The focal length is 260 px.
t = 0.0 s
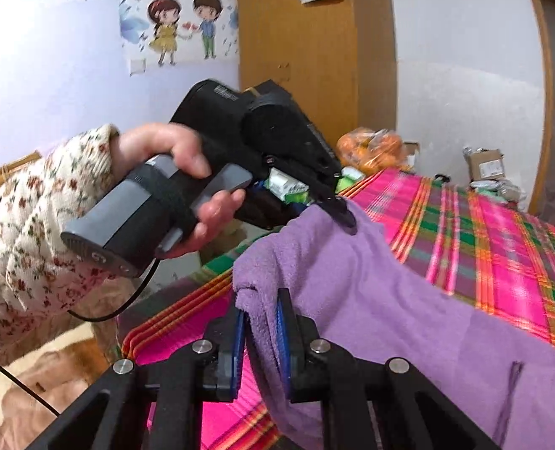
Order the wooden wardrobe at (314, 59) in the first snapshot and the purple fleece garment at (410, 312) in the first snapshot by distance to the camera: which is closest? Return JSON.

{"value": "purple fleece garment"}

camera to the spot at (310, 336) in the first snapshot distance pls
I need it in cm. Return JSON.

{"value_cm": 8.4}

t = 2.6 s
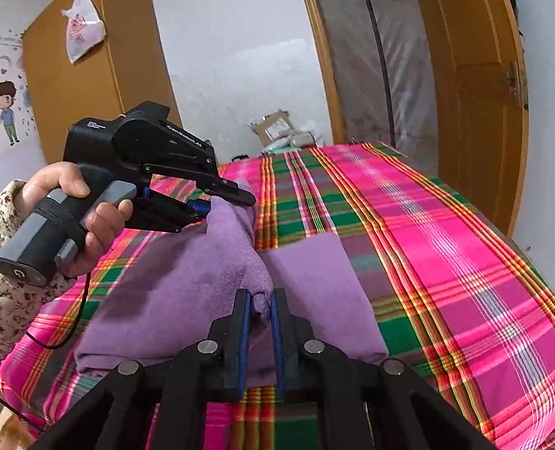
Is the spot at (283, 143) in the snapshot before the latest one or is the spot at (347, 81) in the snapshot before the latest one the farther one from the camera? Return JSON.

{"value": "spot at (347, 81) in the snapshot before the latest one"}

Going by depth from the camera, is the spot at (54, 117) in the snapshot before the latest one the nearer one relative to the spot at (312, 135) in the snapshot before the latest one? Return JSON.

{"value": false}

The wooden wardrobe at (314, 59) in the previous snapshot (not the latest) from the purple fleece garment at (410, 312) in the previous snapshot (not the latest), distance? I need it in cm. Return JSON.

{"value_cm": 120.3}

